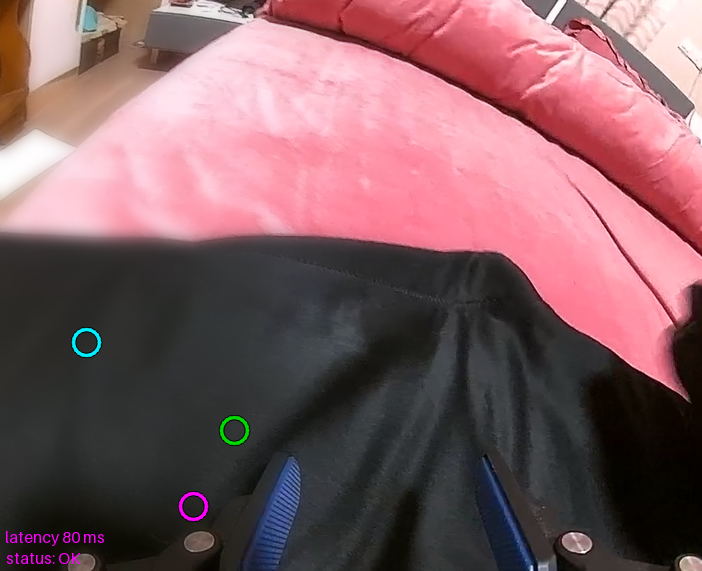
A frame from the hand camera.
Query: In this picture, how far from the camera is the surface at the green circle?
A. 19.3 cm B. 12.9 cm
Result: B
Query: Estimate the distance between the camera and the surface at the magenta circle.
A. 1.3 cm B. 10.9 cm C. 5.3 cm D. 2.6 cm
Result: B
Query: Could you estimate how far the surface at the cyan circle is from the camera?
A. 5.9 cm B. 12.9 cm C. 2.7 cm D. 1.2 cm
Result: B
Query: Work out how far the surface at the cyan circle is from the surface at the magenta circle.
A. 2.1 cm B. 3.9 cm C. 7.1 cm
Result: C
